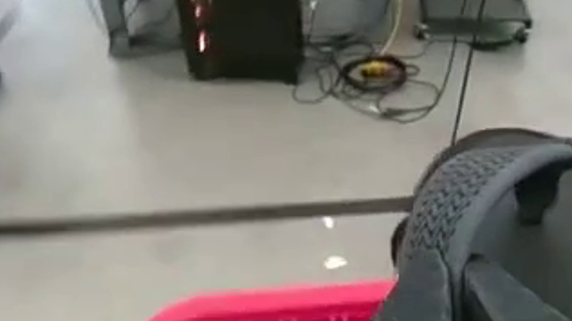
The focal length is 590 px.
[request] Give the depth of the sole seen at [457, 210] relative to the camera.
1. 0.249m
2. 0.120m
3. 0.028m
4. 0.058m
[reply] 2
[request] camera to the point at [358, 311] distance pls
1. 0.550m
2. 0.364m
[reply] 2
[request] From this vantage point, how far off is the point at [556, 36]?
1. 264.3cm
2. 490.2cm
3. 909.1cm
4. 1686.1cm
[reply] 1
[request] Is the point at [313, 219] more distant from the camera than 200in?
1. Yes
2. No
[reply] 2
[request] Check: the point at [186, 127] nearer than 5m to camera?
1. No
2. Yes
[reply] 2
